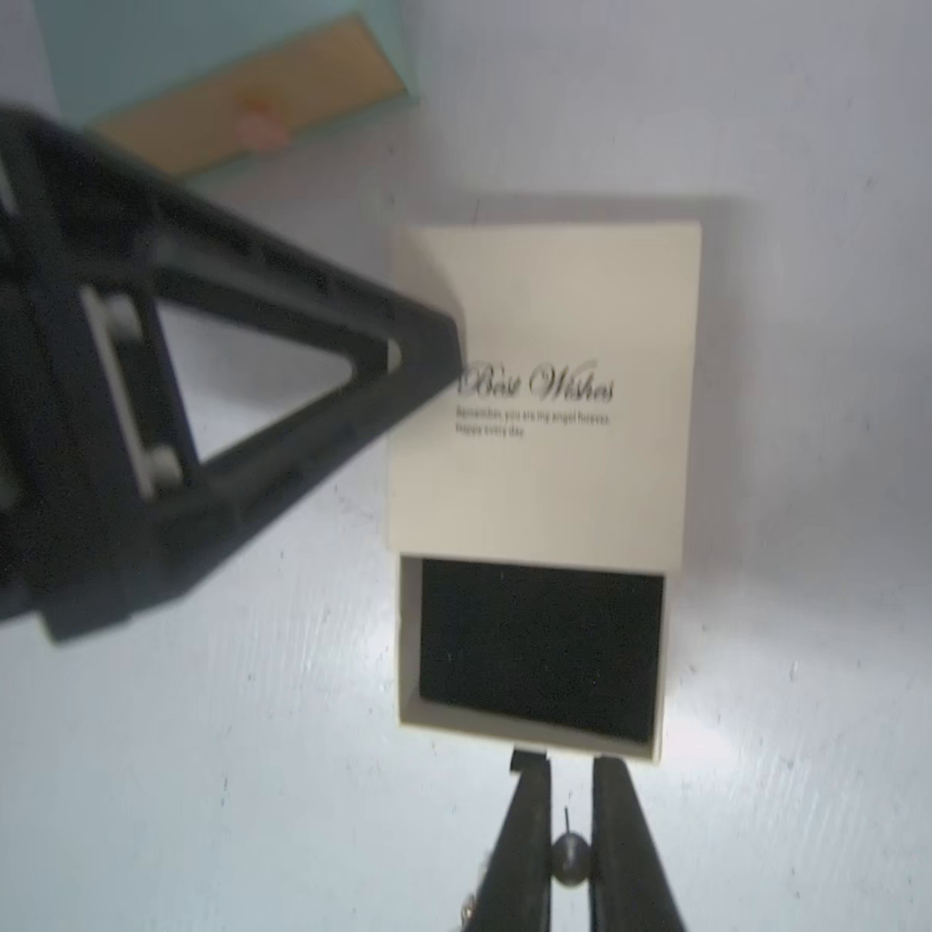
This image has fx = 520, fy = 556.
In the camera picture, the jaws need to travel toward the cream drawer-style jewelry box seen at [544, 387] by going up.
Along where the gripper points, the separation between its tips and the cream drawer-style jewelry box seen at [544, 387] is 2.5 inches.
